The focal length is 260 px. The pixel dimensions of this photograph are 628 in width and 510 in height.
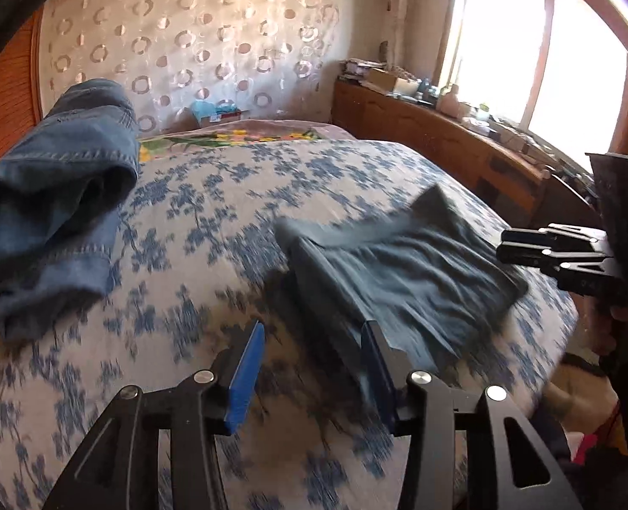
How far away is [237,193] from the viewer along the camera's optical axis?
273mm

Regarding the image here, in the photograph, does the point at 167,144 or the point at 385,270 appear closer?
the point at 385,270

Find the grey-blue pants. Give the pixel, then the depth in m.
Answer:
(404,271), 0.201 m

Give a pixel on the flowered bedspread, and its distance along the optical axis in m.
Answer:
[200,276], 0.187 m

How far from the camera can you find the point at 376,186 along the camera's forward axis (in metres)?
0.33

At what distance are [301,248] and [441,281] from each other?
0.382 feet

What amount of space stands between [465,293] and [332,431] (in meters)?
0.15

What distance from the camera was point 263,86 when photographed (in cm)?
173.3

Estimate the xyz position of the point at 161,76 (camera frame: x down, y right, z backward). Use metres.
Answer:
(-1.293, -1.081, -1.317)

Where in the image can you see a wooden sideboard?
(438,148)

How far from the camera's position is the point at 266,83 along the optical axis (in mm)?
1728

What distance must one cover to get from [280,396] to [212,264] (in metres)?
0.11

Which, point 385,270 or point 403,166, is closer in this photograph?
point 385,270

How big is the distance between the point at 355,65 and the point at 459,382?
91.38 inches

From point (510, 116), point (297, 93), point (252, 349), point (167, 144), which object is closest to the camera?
point (252, 349)

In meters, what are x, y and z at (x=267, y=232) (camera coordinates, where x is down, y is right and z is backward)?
(-0.020, -0.041, -0.233)

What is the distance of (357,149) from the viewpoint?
1.413 feet

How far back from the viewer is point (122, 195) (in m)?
0.14

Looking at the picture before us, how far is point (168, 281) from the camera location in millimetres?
179

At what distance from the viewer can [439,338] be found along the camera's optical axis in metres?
0.16
